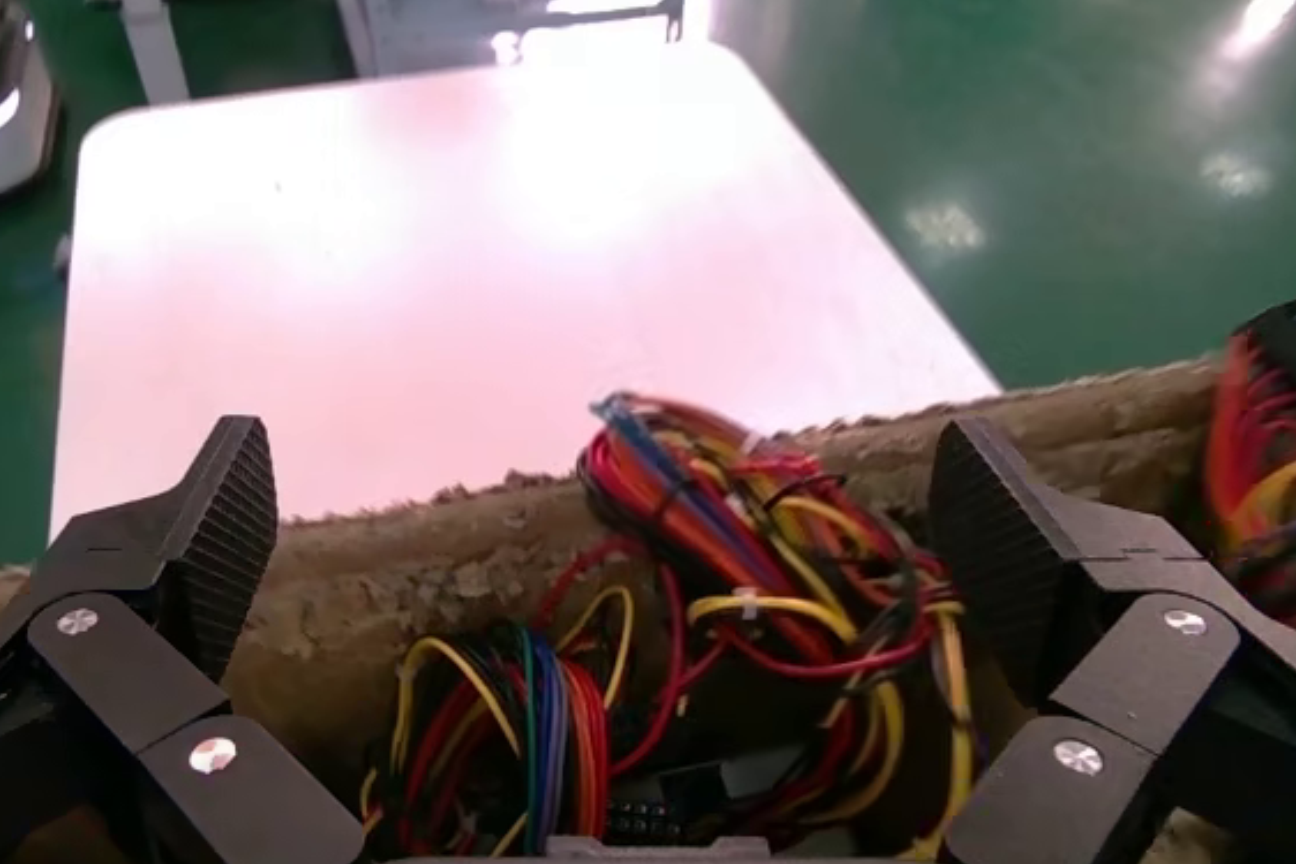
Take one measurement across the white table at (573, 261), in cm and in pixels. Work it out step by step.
Actual size: about 57.9 cm
Edges: (65, 337), (868, 218)
Size in pixels = sqrt((868 - 65)^2 + (337 - 218)^2) = 812 px
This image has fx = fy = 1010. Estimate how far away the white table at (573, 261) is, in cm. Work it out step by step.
Distance from the camera = focal length * actual size / size in pixels = 1010 * 57.9 / 812 = 72.0 cm
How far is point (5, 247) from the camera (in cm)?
174.9
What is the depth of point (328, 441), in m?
0.62
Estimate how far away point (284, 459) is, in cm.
60.8
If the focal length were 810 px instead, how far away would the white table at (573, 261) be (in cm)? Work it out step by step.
Distance from the camera = focal length * actual size / size in pixels = 810 * 57.9 / 812 = 57.8 cm
